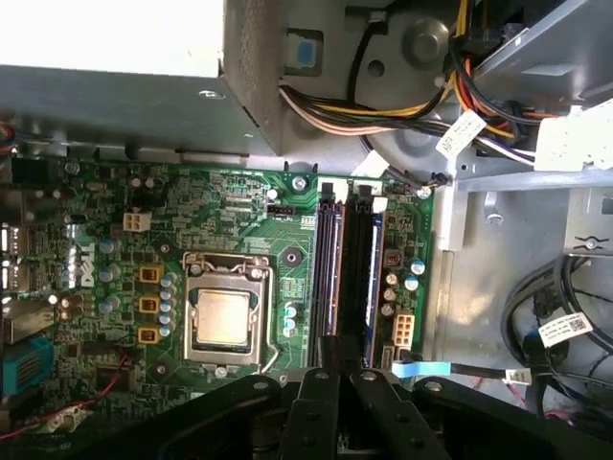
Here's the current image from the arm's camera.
camera range to the point at 316,167	22.6 cm
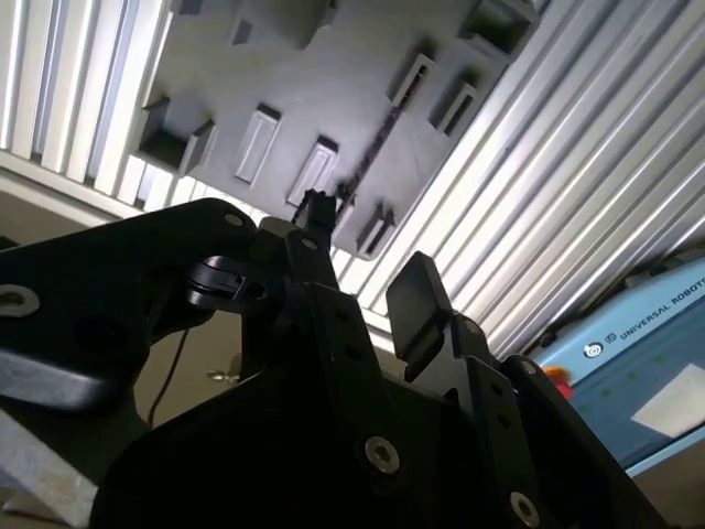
camera range to the point at 598,85	30.7 cm
